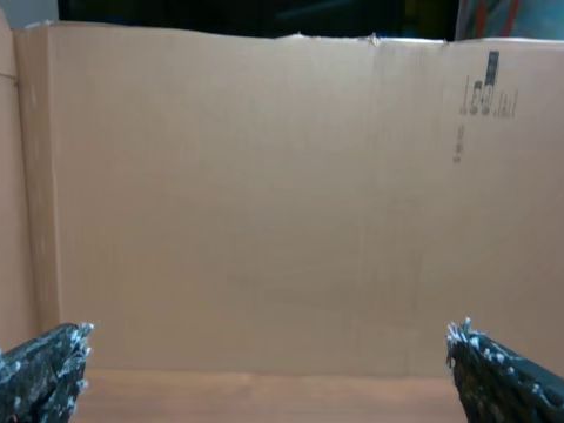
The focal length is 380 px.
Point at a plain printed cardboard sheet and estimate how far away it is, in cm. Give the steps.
Location: (314, 195)
Edge pixels: (327, 373), (337, 40)
Apparent size = √((337 - 327)² + (373 - 40)²) = 333 px
True size ≈ 73.5 cm
Distance = focal length · true size / apparent size = 380 · 73.5 / 333 = 83.9 cm
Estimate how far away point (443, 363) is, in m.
0.895
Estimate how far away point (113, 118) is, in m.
0.785
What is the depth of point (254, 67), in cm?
76.5
